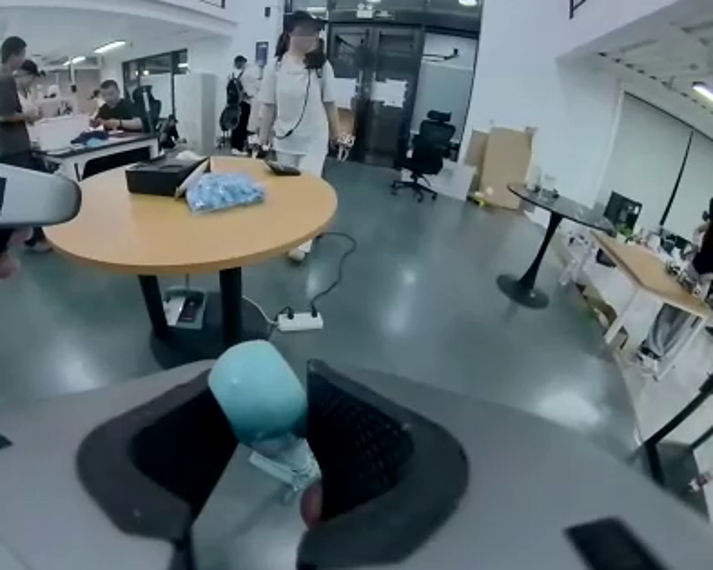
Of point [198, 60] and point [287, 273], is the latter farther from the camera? No.
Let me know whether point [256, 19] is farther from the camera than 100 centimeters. Yes.
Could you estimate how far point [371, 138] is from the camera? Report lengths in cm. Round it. 378 centimeters.
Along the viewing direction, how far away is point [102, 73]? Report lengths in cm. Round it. 262 centimeters.
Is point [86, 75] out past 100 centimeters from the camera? Yes.
